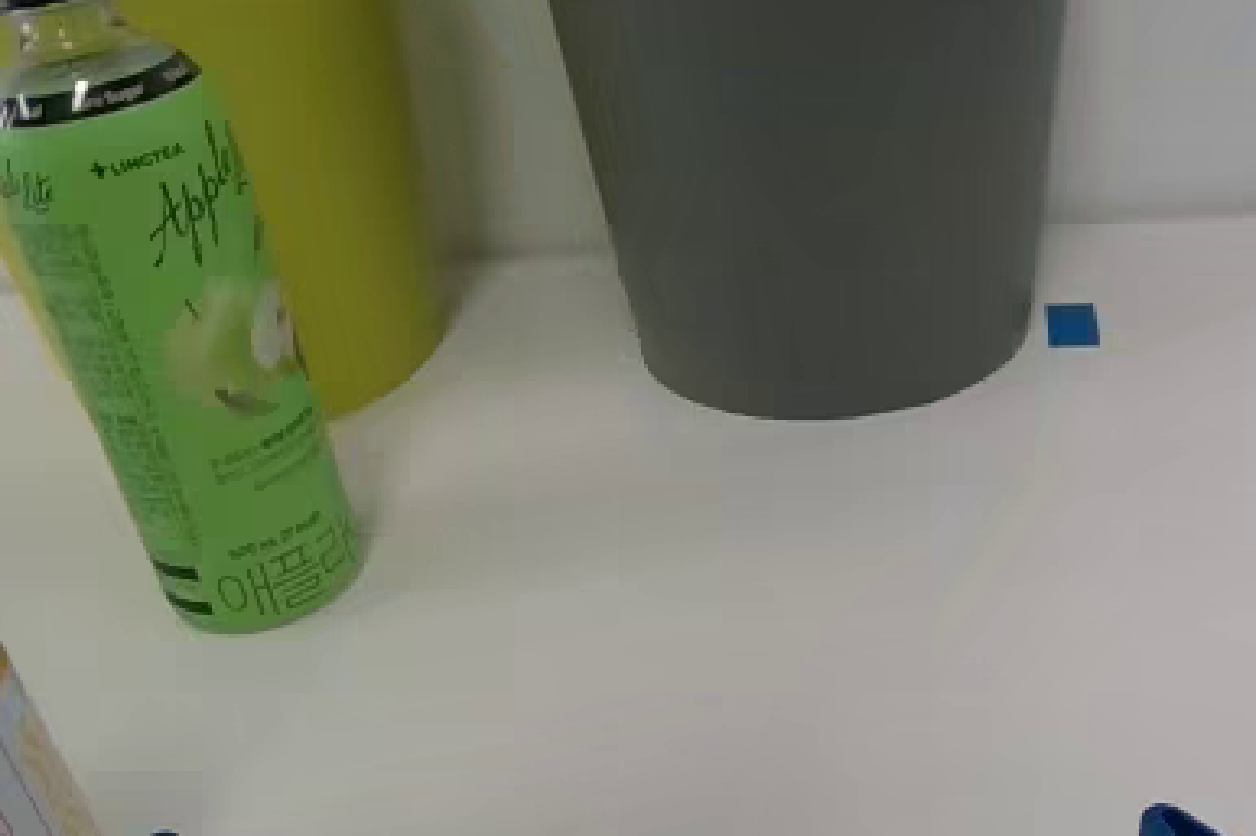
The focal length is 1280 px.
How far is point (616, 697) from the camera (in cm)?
35.0
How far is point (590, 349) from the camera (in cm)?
53.4
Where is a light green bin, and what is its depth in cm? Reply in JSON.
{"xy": [281, 63], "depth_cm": 43.5}
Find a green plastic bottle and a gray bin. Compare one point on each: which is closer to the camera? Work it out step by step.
Green plastic bottle: at (164, 297), depth ~ 33.4 cm
Gray bin: at (821, 30), depth ~ 38.0 cm
Depths: 33.4 < 38.0
Answer: green plastic bottle
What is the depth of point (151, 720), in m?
0.366
